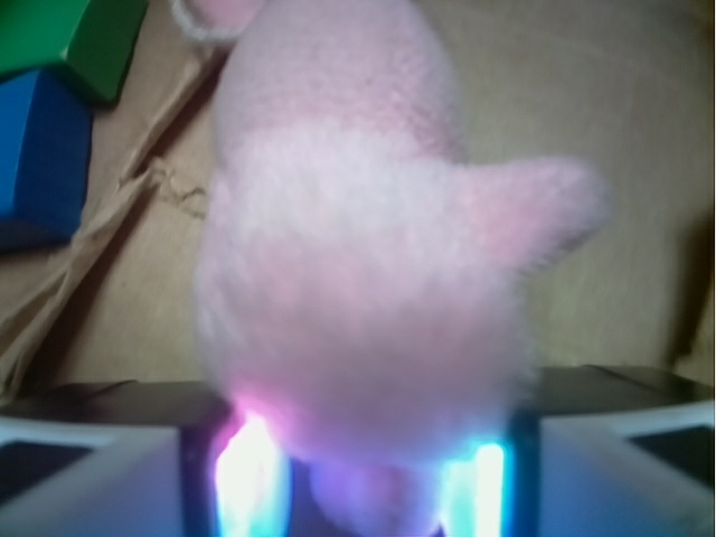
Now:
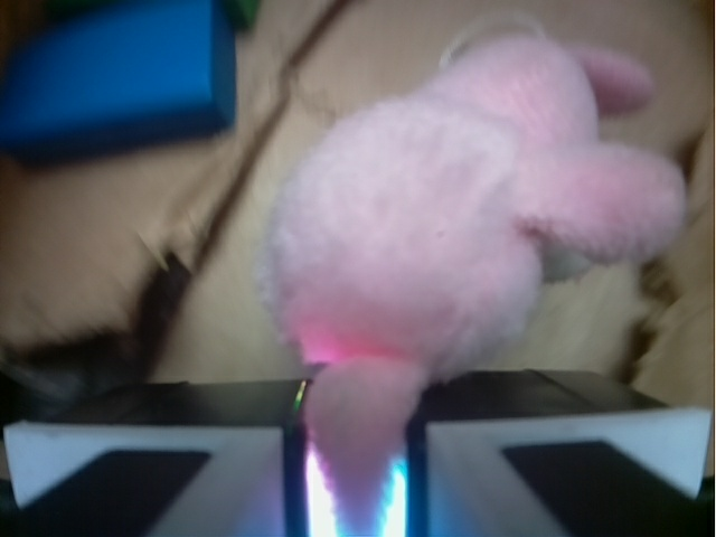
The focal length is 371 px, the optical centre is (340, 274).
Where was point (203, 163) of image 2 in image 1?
[39, 278]
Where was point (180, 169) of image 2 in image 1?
[14, 285]
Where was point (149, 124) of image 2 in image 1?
out of view
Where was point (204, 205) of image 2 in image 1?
[21, 347]
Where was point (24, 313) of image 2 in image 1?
out of view
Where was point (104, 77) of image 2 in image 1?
out of view
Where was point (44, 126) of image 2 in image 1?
out of view
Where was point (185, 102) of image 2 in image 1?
out of view
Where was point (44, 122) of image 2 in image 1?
out of view
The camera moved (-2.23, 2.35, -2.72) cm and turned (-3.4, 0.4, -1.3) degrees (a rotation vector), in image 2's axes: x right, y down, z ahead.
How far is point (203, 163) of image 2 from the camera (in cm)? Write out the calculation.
Match in image 1: (39, 278)
Lens distortion: too large to triangulate
Depth by eye ≈ 9.2 cm
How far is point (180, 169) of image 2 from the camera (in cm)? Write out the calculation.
Match in image 1: (14, 285)
Lens distortion: too large to triangulate
Depth by eye ≈ 9.2 cm
